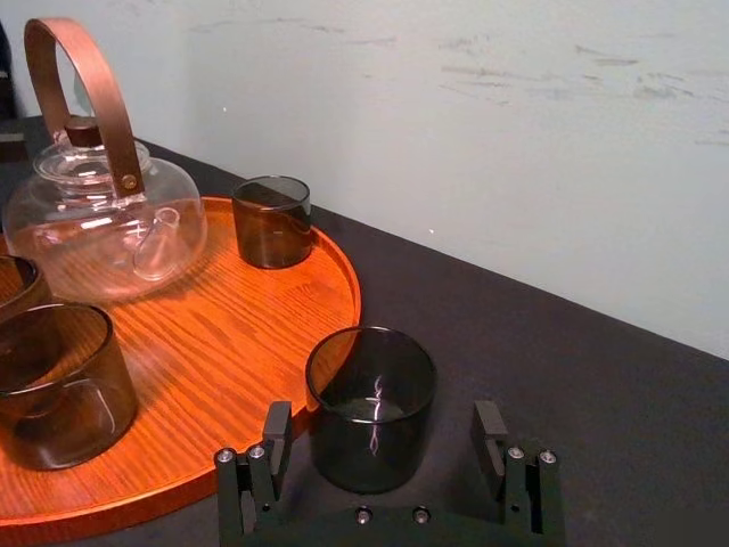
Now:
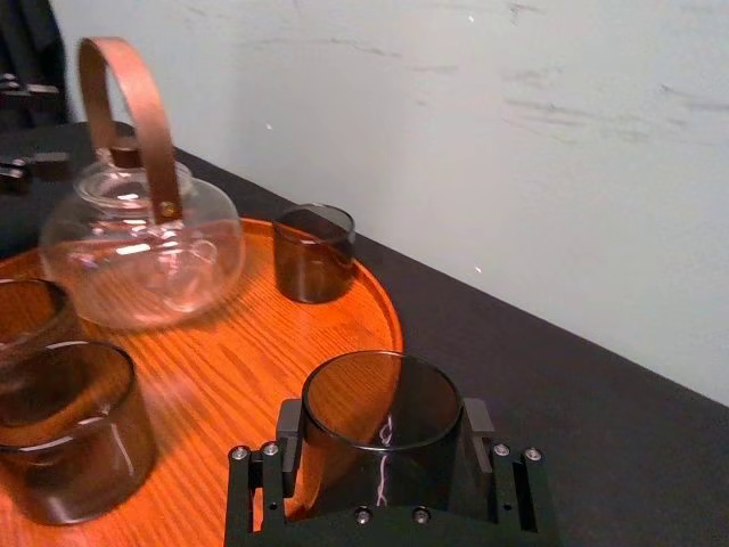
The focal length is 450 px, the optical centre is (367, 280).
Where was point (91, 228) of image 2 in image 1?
[53, 205]
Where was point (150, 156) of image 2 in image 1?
[108, 131]
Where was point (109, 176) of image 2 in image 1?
[67, 156]
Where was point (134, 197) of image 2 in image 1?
[95, 174]
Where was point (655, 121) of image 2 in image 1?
[572, 78]
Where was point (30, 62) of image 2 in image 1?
out of view
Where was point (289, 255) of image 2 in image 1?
[251, 228]
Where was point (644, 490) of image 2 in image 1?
[577, 401]
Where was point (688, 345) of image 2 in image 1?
[615, 280]
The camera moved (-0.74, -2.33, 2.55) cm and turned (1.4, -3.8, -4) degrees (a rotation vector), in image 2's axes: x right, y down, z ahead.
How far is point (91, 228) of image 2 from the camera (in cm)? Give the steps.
Same point in image 1: (53, 205)
Lens distortion: small
With the camera's turn undone = (53, 205) rotated by (-1.4, 3.8, 4) degrees = (102, 199)
Parallax in y = 199 - 228 = -29 px
Pixels from centre = 199 - 280 = -81 px
Depth = (focal length * move down - pixels from centre * move ahead) / parallax = (450 * (-2.33) - (-81) * 2.55) / (-29) = (-1048.5 - (-206.55)) / (-29) = -841.95 / (-29) = 29.0 cm
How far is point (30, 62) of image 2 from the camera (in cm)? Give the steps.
Same point in image 1: out of view, so can't triangulate
Depth ≈ 76.9 cm
